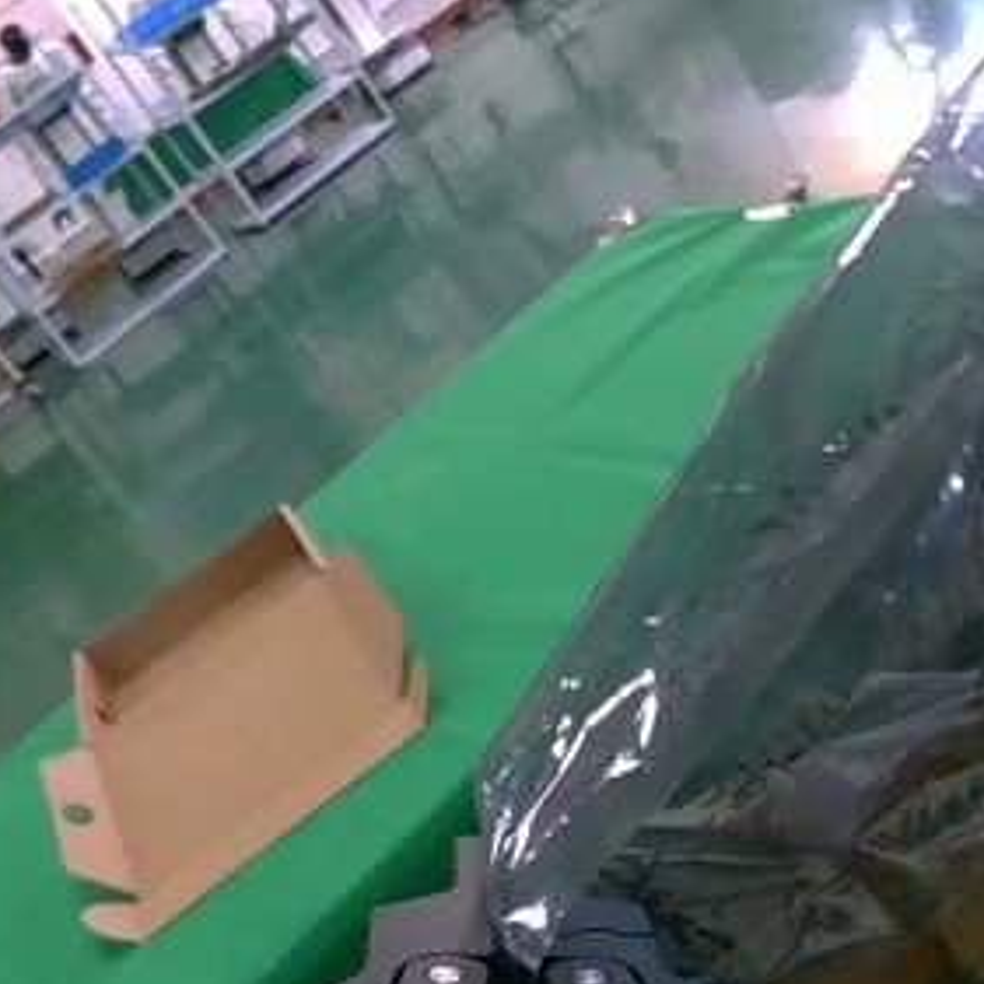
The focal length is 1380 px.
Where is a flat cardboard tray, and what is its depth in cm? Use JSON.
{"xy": [229, 723], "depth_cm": 107.0}
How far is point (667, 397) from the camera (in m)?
1.150
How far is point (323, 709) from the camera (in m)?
1.019
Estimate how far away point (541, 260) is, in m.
4.448
